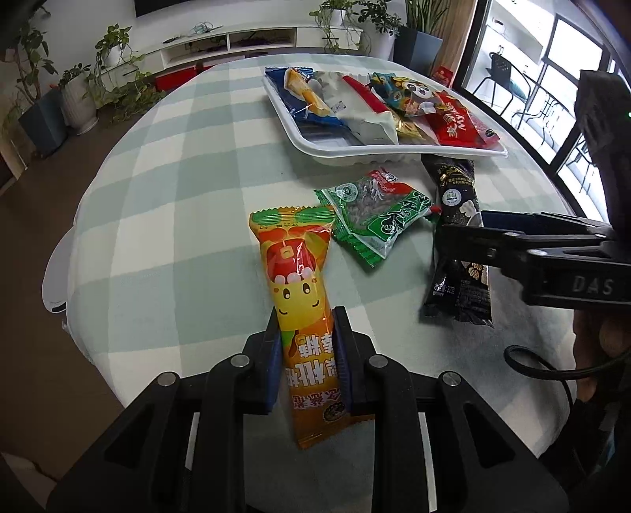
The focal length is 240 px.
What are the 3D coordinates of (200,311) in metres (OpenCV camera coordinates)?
(-0.062, 0.034, 0.129)

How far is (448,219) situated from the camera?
14.8 centimetres

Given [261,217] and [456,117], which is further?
[456,117]

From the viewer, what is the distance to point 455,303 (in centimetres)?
12.5

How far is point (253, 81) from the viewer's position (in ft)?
0.977

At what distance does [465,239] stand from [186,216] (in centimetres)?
18.2

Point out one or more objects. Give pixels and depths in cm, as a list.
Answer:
- green snack pack [375,215]: 15.7 cm
- orange snack pack [301,299]: 10.5 cm
- checked tablecloth [169,205]: 16.8 cm

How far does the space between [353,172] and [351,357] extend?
15.5 cm

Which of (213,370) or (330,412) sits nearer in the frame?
(213,370)

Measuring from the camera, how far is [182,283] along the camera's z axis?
5.39 inches

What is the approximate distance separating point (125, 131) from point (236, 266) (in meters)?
1.595

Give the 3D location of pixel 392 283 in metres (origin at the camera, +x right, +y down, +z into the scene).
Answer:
(0.053, 0.019, 0.145)

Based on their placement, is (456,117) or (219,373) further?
(456,117)

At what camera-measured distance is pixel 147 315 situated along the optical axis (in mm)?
125

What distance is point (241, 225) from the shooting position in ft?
0.527

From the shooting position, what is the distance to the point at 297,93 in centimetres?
20.4

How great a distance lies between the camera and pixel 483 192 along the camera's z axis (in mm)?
203

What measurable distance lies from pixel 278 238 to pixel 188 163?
0.141m
